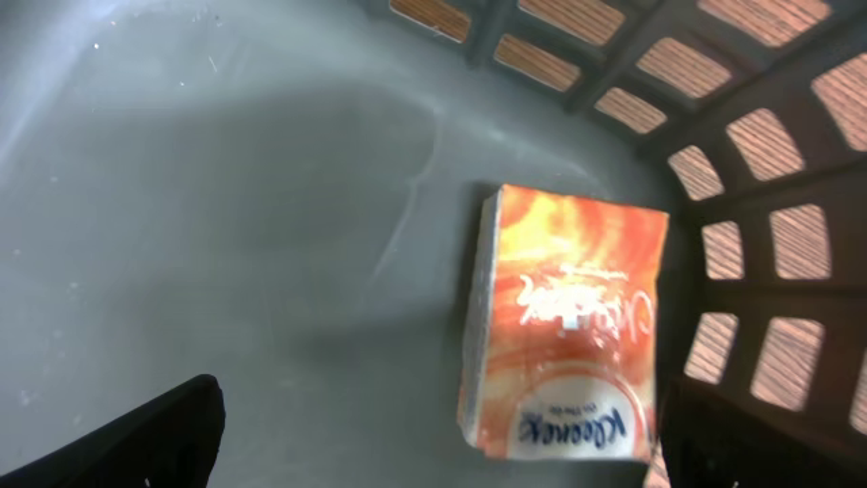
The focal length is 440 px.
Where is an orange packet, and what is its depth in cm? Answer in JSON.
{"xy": [558, 387], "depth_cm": 12.2}
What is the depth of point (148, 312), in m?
0.139
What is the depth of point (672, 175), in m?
0.143
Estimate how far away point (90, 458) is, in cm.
6.2
